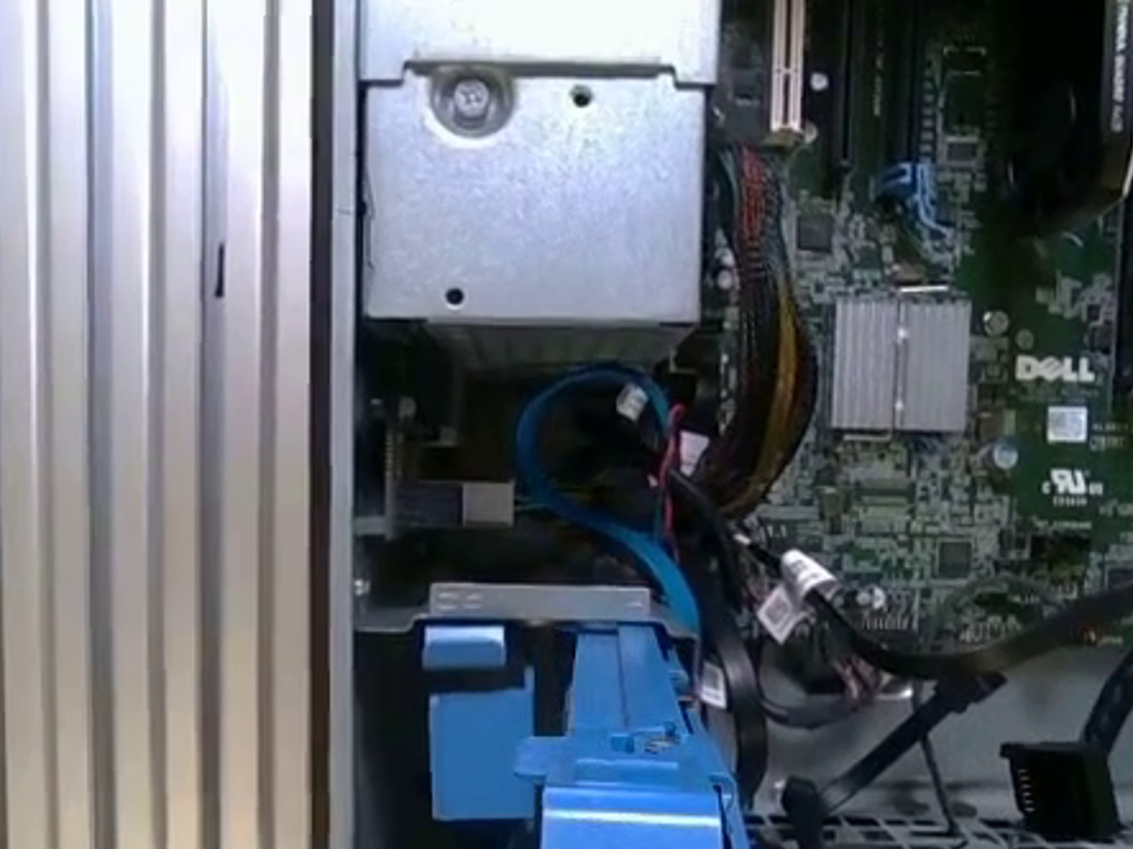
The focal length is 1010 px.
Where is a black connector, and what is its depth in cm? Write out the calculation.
Pixel: (1060, 778)
Opposite edges: (1061, 742), (1061, 840)
Size in pixels = 840 - 742 = 98 px
Physical size: about 1.5 cm
Depth = focal length * physical size / size in pixels = 1010 * 1.5 / 98 = 15.5 cm
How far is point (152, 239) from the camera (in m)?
0.348
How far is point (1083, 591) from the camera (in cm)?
34.0
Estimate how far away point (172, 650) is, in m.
0.359
